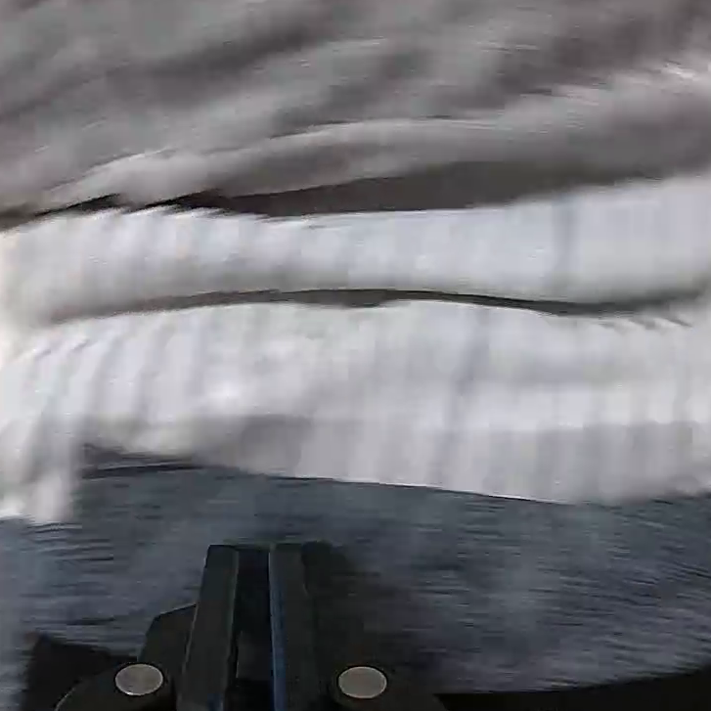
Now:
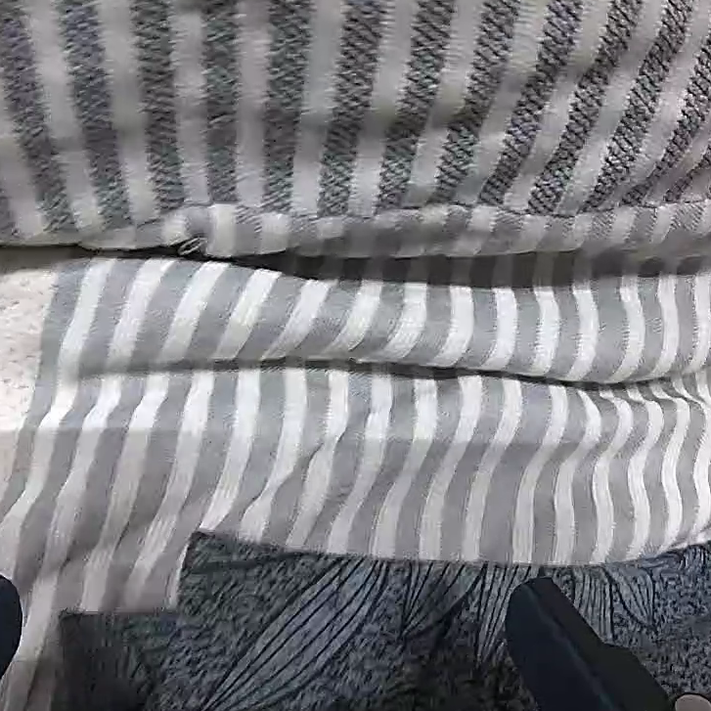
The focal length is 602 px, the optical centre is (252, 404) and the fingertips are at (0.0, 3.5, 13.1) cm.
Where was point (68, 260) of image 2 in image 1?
[29, 221]
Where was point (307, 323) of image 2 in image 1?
[222, 257]
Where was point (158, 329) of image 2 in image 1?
[94, 274]
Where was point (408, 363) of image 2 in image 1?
[333, 289]
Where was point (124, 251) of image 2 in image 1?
[71, 208]
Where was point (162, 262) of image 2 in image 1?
[104, 214]
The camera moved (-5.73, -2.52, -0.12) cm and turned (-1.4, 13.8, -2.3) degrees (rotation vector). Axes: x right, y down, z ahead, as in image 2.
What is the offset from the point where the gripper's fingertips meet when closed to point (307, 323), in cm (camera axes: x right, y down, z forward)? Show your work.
Match in image 1: (222, 257)
Lens distortion: small
With the camera's turn undone = (222, 257) rotated by (1.4, -13.8, 2.3) degrees = (78, 231)
Parallax in x = 78 - 307 = -229 px
Pixels from centre = 78 - 252 = -174 px
Depth = (focal length · move right - pixels from centre · move ahead) / parallax = (602 · (-5.73) - (-174) · (-0.12)) / (-229) = (-3449.46 - 20.88) / (-229) = -3470.34 / (-229) = 15.2 cm
Right of the camera = (x - centre x) · depth / focal length = (307 - 252) · 15.2 / 602 = 1.4 cm
Down from the camera = (y - centre y) · depth / focal length = (323 - 404) · 15.2 / 602 = -2.0 cm
Offset = (right, down, depth) - fingertips = (1.4, -2.0, 15.2) - (0.0, 3.5, 13.1) = (1.4, -5.5, 2.1) cm
Would closing now pinch that exact spot? no
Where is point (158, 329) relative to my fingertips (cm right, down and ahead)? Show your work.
Match in image 1: (94, 274)
Lens distortion: small
With the camera's turn undone = (94, 274) rotated by (1.4, -13.8, 2.3) degrees = (-70, 235)
Parallax in x = -70 - 158 = -228 px
Pixels from centre = -70 - 252 = -322 px
Depth = (focal length · move right - pixels from centre · move ahead) / parallax = (602 · (-5.73) - (-322) · (-0.12)) / (-228) = (-3449.46 - 38.64) / (-228) = -3488.1 / (-228) = 15.3 cm
Right of the camera = (x - centre x) · depth / focal length = (158 - 252) · 15.3 / 602 = -2.4 cm
Down from the camera = (y - centre y) · depth / focal length = (329 - 404) · 15.3 / 602 = -1.9 cm
Offset = (right, down, depth) - fingertips = (-2.4, -1.9, 15.3) - (0.0, 3.5, 13.1) = (-2.4, -5.4, 2.2) cm
Would closing now pinch that exact spot? no
